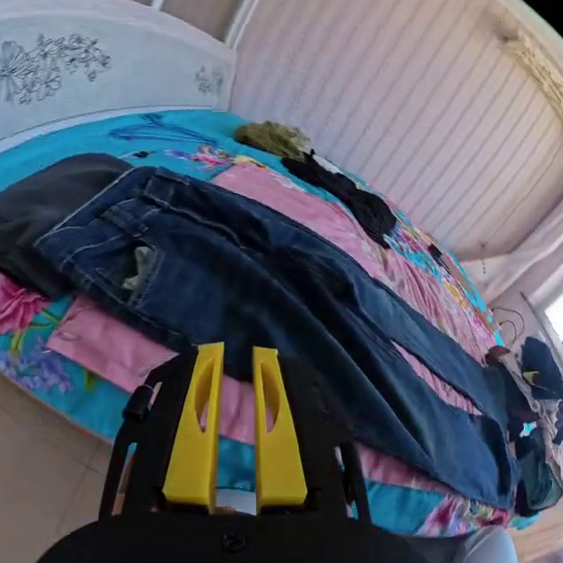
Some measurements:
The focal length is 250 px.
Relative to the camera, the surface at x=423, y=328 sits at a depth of 0.761 metres.
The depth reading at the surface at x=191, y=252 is 0.403 metres.
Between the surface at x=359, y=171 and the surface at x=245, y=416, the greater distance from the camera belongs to the surface at x=359, y=171.
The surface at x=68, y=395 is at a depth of 0.231 metres.
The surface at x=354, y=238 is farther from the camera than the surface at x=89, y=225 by 0.625 metres.
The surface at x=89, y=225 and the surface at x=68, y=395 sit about 0.265 metres from each other.
